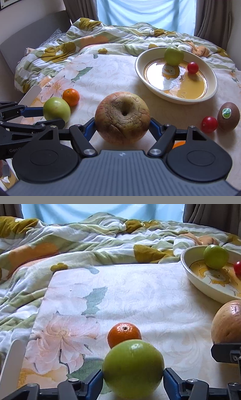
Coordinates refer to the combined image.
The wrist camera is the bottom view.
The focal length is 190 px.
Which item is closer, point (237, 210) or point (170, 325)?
point (170, 325)

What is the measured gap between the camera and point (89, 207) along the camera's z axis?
4.453ft

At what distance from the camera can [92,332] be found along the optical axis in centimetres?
23.1

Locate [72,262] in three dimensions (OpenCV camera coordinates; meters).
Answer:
(-0.181, -0.151, 0.692)

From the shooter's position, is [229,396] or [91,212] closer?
[229,396]

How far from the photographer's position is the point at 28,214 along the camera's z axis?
1.292m

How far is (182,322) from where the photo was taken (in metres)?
0.240

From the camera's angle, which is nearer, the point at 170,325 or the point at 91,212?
the point at 170,325

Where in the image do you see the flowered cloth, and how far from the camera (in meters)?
(133, 293), 0.290 meters

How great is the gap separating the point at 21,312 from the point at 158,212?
4.326 feet

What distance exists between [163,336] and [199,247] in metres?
0.236

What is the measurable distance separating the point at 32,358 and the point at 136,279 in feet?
0.680

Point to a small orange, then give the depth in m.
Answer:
[123, 334], 0.189 m

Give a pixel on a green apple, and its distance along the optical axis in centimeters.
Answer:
[132, 369], 12.5 centimeters

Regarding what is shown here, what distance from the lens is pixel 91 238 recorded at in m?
0.873

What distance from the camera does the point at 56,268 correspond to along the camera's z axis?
66.8 cm

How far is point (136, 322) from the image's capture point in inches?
9.56

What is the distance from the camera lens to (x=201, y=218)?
4.267 feet

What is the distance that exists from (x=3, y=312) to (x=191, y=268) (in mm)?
573

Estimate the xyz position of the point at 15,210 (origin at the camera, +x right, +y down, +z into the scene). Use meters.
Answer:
(-0.773, -0.701, 1.132)
